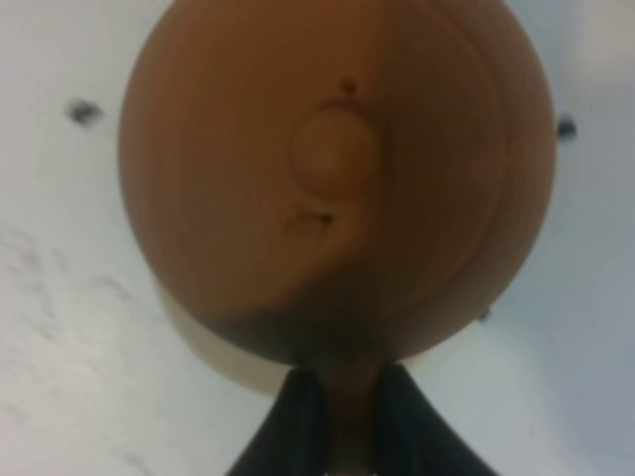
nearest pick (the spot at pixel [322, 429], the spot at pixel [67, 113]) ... spot at pixel [322, 429]
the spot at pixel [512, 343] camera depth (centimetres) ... 23.0
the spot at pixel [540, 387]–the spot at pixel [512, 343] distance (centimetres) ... 2.1
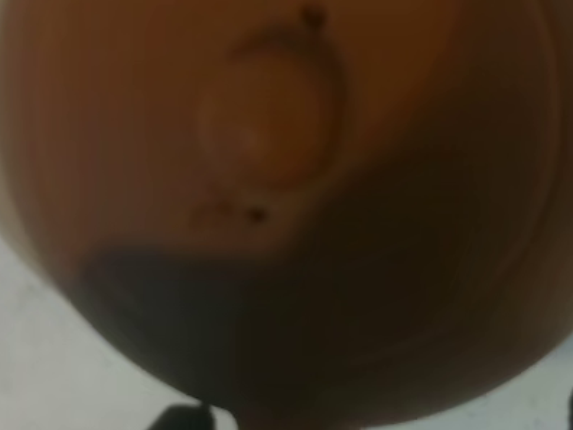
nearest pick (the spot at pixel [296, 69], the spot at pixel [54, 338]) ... spot at pixel [296, 69]
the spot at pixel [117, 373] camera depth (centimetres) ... 17.4
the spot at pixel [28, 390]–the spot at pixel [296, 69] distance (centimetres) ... 11.1
